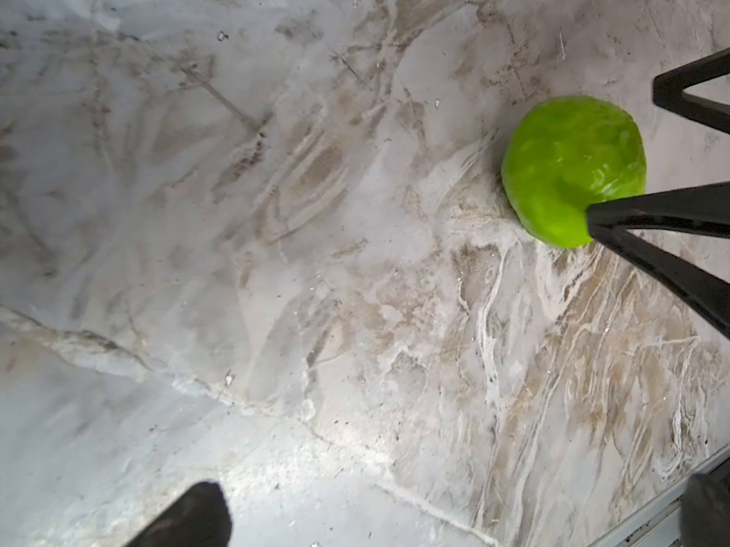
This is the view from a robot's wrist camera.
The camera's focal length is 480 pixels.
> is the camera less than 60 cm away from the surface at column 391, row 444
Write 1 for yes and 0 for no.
1
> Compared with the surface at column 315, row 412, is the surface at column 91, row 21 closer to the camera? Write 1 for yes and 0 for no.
1
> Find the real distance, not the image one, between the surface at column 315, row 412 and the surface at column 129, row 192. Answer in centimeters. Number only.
10.8
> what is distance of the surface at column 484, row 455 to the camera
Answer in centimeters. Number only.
26.2
